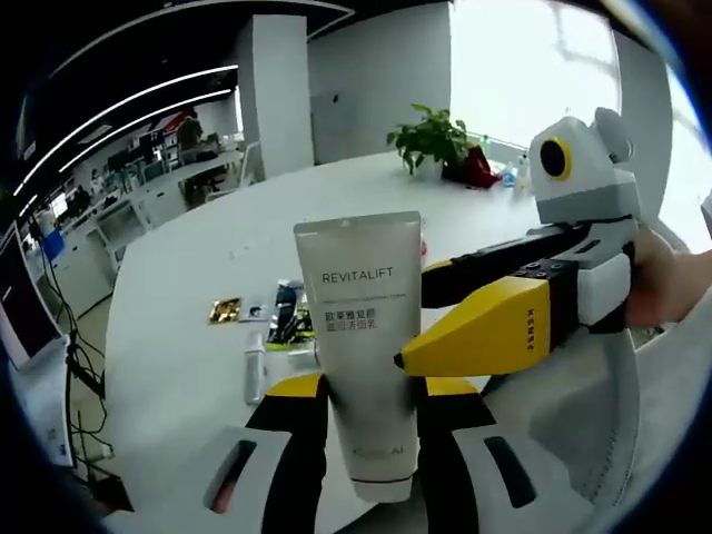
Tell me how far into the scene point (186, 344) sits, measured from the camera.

332 mm

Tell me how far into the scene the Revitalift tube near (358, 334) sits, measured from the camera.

96 mm

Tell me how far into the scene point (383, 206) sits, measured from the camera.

753 mm

